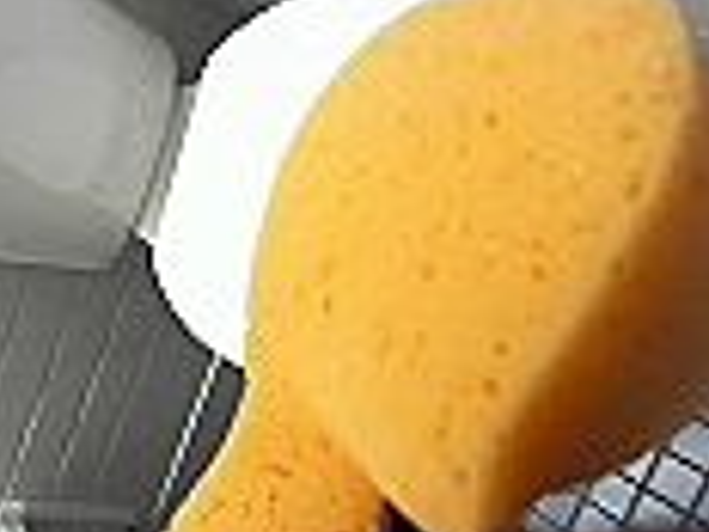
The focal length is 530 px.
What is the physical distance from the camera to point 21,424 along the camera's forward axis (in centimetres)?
90.3

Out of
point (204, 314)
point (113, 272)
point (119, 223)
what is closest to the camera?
point (204, 314)

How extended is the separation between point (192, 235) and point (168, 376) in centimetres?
60.5

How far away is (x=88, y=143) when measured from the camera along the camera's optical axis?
652 mm

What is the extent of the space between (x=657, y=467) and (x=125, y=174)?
29.65 inches

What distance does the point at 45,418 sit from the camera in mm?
928

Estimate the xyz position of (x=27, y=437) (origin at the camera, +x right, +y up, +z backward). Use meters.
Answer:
(-0.579, -0.303, -0.917)

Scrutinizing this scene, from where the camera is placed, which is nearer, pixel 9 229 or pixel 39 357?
pixel 9 229

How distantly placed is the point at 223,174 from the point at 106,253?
303 mm

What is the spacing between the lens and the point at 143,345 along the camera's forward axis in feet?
3.33

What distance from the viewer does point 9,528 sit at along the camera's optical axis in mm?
879

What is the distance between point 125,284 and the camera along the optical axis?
95.6cm

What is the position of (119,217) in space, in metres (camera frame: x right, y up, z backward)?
(-0.318, 0.066, -0.713)

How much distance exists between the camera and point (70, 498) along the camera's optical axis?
100.6 centimetres

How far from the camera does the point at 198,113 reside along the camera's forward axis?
606 mm

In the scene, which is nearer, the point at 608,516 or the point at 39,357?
the point at 608,516

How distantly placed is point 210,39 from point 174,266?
1.612 feet

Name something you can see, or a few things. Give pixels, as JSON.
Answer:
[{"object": "sponge", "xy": [516, 266]}]
